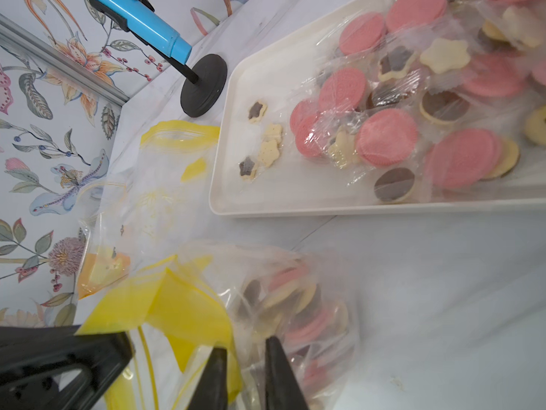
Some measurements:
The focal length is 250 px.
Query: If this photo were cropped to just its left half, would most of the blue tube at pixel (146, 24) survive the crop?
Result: yes
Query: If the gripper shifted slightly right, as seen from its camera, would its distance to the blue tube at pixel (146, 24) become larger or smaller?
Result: larger
